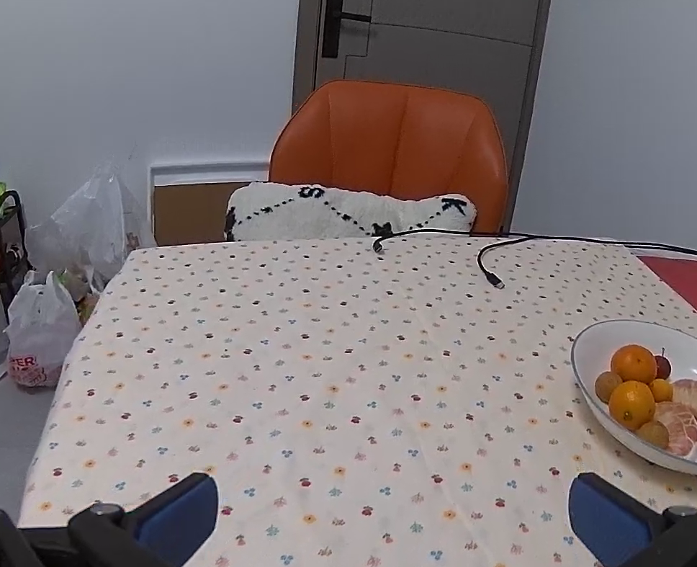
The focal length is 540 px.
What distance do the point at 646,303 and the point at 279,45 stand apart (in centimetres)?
147.7

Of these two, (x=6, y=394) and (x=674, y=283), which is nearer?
(x=674, y=283)

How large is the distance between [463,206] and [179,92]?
114.7 cm

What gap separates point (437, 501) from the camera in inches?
12.81

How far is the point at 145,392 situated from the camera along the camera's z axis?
405 mm

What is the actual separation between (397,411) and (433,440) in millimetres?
40

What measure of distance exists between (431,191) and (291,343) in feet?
2.255

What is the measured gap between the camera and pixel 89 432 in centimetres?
35.8

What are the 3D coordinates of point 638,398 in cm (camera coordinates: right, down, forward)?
(22.3, 8.4, 36.5)

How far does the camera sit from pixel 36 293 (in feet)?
4.465

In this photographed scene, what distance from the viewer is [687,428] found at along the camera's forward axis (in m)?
0.353

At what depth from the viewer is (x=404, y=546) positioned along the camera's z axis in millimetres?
292

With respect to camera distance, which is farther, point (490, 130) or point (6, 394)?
point (6, 394)

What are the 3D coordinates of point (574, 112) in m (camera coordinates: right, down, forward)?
(0.736, -0.592, 1.626)

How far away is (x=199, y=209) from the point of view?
5.755 ft

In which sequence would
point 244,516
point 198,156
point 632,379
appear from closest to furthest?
point 244,516, point 632,379, point 198,156

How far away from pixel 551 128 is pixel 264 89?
39.56 inches

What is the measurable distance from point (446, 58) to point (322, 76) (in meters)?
0.441

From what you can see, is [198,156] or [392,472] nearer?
[392,472]

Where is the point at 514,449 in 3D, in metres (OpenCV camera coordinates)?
(0.122, 0.122, 0.370)

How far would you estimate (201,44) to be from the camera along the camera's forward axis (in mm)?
1611

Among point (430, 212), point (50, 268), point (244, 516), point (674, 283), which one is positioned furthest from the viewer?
point (50, 268)

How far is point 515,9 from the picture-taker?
171.4 cm
